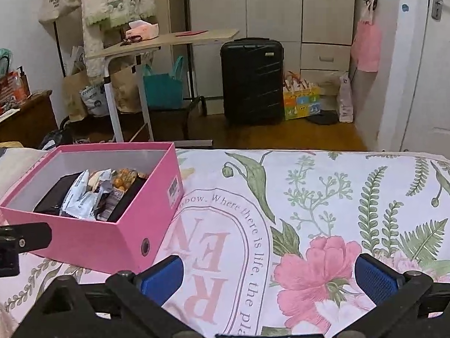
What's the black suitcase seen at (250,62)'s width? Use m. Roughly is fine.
My estimate is 0.36 m.
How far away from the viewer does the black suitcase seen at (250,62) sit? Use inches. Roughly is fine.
Looks like 57 in.
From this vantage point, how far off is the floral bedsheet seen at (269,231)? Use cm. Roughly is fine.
It's about 43 cm away.
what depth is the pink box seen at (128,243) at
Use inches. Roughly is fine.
Looks like 12 in.
